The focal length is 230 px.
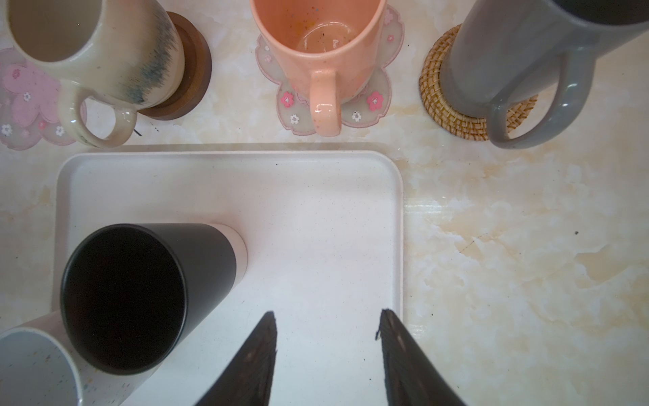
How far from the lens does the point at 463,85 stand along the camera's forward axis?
0.621 feet

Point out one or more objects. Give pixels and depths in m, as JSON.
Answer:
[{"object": "grey mug", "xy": [520, 52], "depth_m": 0.131}, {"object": "tray", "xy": [316, 210], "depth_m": 0.231}, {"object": "pink flower coaster", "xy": [372, 102], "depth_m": 0.230}, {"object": "rattan coaster", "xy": [442, 102], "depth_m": 0.219}, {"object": "dark wooden coaster", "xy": [196, 70], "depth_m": 0.242}]

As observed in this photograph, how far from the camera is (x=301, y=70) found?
15.5cm

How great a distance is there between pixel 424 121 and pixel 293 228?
0.538 feet

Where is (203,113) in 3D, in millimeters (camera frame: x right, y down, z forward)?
(-137, -83, 251)

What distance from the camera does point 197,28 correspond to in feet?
0.83

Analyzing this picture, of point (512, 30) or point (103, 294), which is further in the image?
point (103, 294)

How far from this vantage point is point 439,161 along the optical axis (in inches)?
8.75

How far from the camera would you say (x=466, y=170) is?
22.0 centimetres

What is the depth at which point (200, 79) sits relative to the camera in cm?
24.2

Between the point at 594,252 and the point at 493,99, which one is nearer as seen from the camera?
the point at 493,99

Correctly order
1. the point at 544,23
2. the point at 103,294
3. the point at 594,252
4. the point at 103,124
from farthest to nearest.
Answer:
the point at 103,124
the point at 594,252
the point at 103,294
the point at 544,23

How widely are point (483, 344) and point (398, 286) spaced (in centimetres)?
9.4

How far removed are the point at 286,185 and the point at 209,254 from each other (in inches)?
3.74

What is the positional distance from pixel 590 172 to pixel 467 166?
10.7cm

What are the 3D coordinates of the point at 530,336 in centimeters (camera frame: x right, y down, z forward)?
(18.7, 12.3, 20.9)

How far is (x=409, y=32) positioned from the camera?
23.0 centimetres

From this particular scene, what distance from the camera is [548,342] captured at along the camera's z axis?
0.21 m
